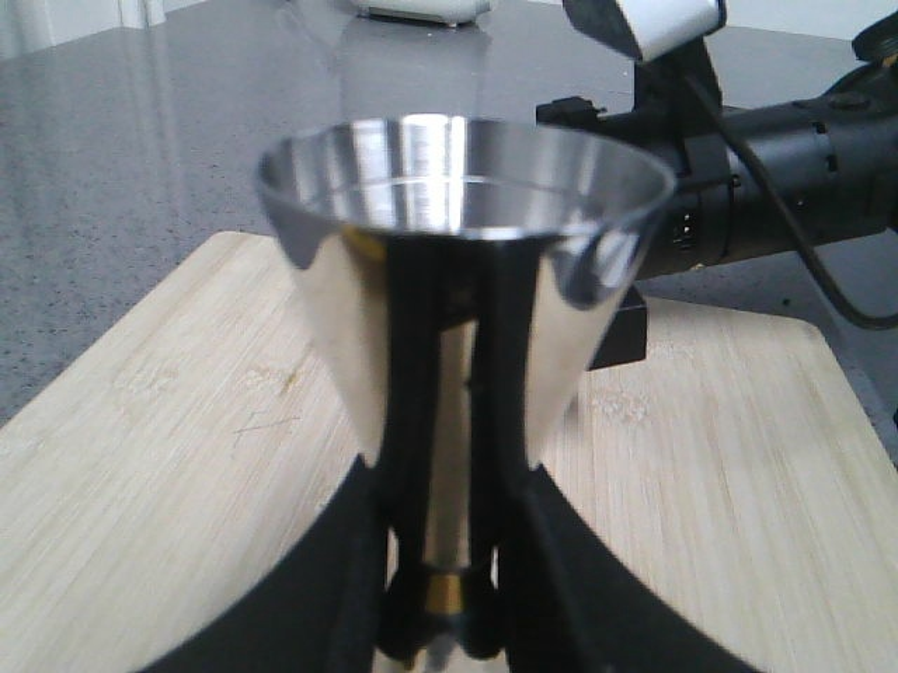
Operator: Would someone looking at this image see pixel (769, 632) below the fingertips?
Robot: yes
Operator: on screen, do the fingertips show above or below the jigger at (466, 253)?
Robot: below
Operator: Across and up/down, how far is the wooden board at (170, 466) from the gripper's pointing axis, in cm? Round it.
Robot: 8 cm to the left; 4 cm down
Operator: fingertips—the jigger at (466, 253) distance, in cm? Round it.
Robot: 7 cm
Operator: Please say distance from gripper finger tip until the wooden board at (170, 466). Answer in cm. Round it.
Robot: 12 cm
